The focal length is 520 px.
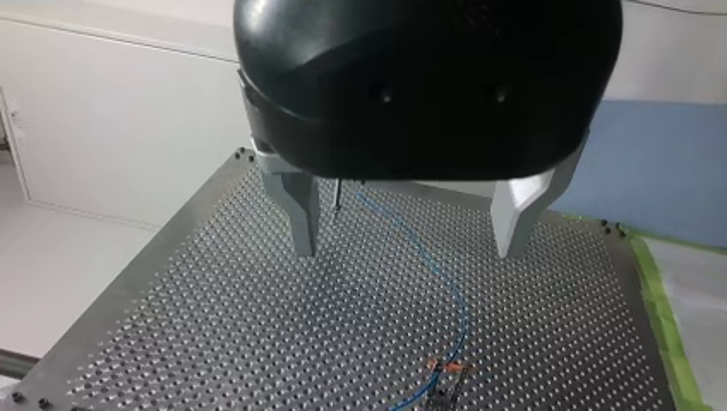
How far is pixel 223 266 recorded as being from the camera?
0.797 meters

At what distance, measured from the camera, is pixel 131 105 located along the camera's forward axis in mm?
1639

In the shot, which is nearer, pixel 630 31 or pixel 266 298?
pixel 266 298

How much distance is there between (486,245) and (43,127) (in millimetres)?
1574

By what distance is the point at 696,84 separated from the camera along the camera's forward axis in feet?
4.485

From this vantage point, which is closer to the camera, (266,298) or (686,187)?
(266,298)

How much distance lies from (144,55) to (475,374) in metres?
1.353

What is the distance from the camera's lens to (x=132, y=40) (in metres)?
1.521

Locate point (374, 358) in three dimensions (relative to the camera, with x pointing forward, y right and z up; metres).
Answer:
(0.684, 0.007, -0.180)

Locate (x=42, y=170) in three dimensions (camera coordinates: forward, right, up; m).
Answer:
(1.859, -1.164, 0.183)

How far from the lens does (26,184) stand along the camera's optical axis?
190.8cm

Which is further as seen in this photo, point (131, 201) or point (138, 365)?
point (131, 201)

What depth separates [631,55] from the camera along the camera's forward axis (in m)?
1.374

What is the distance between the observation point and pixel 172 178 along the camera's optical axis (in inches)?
69.88

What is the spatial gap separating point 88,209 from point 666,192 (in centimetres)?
185.5

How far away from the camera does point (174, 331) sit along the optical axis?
2.220 feet

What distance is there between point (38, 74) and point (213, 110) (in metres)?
0.574
